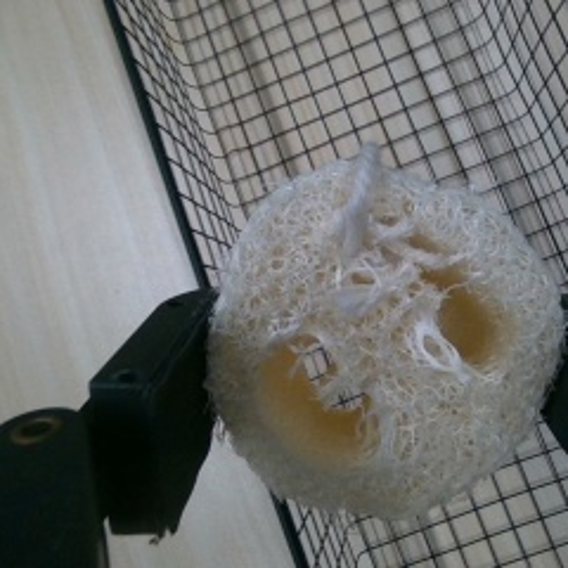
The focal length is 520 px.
Scanning the photo from its left edge to its right, does the centre come before or after the basket located at column 474, row 84?

Before

If a curtain were drawn across the photo starting from the left edge, would the loofah be hidden before the centre is?

No

